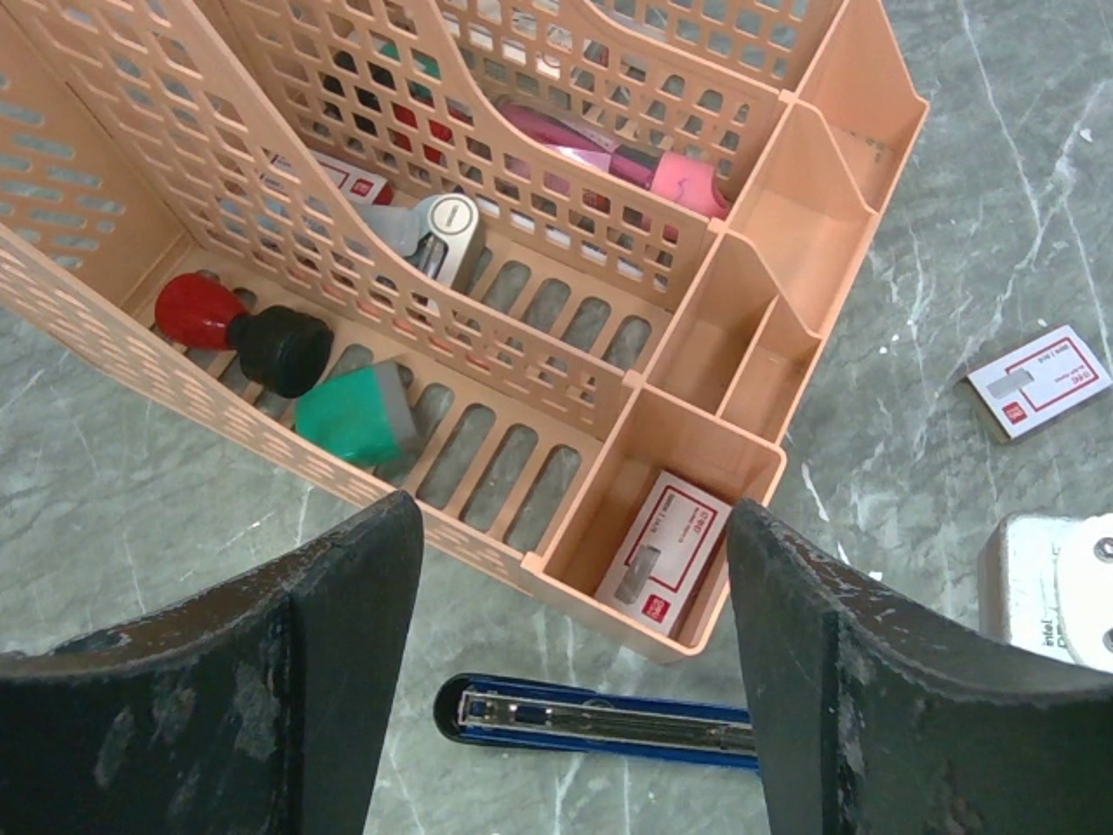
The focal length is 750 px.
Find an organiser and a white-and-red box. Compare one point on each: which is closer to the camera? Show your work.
Organiser: pixel (86, 122), depth ≈ 30.8 cm
White-and-red box: pixel (1047, 374), depth ≈ 38.5 cm
Comparison: 30.8 < 38.5
Closer: organiser
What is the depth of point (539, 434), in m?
0.369
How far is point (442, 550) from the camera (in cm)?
35.3
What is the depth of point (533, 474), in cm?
36.3
